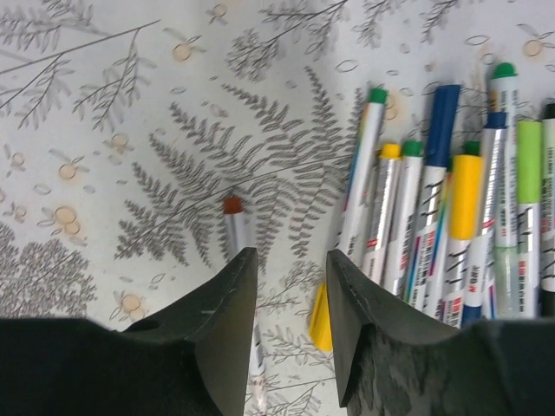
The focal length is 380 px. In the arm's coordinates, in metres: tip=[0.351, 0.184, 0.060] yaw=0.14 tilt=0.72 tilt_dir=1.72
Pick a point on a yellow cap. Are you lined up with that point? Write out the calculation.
Yellow cap: at (467, 164)
Spot straight below the gripper: (293, 229)
Offset right in the picture: about 0.083 m
Offset up in the picture: about 0.036 m
Picture right, in the arm's axes = (cos(yaw), sin(yaw)) = (cos(0.14), sin(0.14)) = (0.990, 0.140)
Picture up, in the arm's axes = (-sin(yaw), cos(yaw)) = (-0.140, 0.990)
Move = offset right * picture right + offset up * picture up = 0.083 * (0.990, 0.140) + 0.036 * (-0.140, 0.990) = (0.077, 0.047) m
Target = tip + move = (0.351, 0.184) + (0.077, 0.047) = (0.428, 0.231) m
Distance to move = sqrt(0.077^2 + 0.047^2) = 0.090 m
Lined up (within 0.02 m)? 0.090 >= 0.02, so no
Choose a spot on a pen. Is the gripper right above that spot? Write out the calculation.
Pen: at (554, 120)
Spot straight below the gripper: (293, 229)
Offset right in the picture: about 0.130 m
Offset up in the picture: about 0.056 m
Picture right, in the arm's axes = (cos(yaw), sin(yaw)) = (cos(0.14), sin(0.14)) = (0.990, 0.140)
Picture up, in the arm's axes = (-sin(yaw), cos(yaw)) = (-0.140, 0.990)
Move = offset right * picture right + offset up * picture up = 0.130 * (0.990, 0.140) + 0.056 * (-0.140, 0.990) = (0.121, 0.074) m
Target = tip + move = (0.351, 0.184) + (0.121, 0.074) = (0.472, 0.258) m
Distance to move = sqrt(0.121^2 + 0.074^2) = 0.142 m
Lined up (within 0.02 m)? 0.142 >= 0.02, so no
